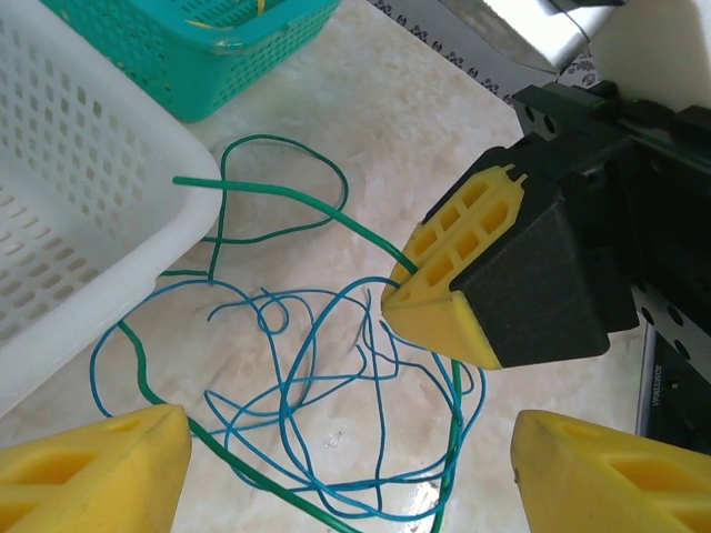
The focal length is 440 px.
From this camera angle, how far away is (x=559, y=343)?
0.132 meters

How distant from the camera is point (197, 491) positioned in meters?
0.226

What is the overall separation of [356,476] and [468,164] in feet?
1.012

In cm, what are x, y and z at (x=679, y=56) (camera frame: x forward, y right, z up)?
(10.3, 7.9, 5.1)

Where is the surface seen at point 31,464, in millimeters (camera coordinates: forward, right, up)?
(69, -51, -31)

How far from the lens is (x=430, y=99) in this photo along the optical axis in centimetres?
46.1

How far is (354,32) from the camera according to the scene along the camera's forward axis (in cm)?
46.9

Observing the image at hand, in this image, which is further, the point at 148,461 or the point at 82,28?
the point at 82,28

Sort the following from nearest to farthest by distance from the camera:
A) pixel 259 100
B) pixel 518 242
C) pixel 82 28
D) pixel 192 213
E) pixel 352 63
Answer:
1. pixel 518 242
2. pixel 192 213
3. pixel 82 28
4. pixel 259 100
5. pixel 352 63

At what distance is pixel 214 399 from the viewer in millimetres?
250

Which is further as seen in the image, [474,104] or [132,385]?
[474,104]

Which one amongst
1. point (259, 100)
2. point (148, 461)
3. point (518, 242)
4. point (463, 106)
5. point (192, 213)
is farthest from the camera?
point (463, 106)

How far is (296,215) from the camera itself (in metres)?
0.330

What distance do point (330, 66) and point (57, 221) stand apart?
28.7cm

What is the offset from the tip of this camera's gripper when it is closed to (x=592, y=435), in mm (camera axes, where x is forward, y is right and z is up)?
(-16, 43, 5)

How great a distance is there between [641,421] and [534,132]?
0.326 meters

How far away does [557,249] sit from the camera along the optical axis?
0.115 m

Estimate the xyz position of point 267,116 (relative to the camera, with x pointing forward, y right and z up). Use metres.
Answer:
(0.367, -0.068, 0.130)

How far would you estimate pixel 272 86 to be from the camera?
386mm

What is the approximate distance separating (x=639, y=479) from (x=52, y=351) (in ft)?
0.520

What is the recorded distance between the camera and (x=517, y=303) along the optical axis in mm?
123

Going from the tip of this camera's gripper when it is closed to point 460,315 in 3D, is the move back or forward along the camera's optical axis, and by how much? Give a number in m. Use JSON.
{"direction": "forward", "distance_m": 0.031}

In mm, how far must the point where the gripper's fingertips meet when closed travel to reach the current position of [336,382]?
191

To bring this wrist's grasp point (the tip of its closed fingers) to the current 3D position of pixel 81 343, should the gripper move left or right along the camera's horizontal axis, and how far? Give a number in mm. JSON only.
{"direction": "left", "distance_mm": 90}

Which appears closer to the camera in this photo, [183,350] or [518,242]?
[518,242]

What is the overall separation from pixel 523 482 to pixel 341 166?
1.028ft

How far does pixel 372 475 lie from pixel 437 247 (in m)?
0.177
